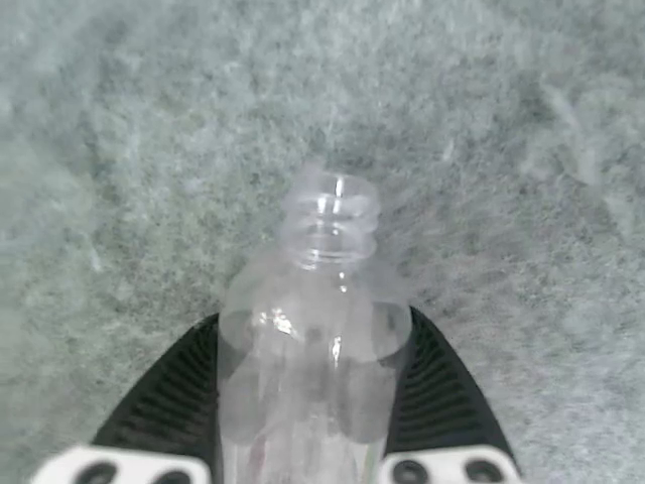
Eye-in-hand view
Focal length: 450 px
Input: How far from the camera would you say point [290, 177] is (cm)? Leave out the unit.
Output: 11.7
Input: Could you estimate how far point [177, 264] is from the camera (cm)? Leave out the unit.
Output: 12.2
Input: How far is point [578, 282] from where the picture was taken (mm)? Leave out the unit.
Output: 139
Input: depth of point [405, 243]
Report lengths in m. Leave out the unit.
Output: 0.127
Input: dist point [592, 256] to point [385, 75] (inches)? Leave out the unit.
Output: 3.2
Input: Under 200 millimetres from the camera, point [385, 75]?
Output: yes
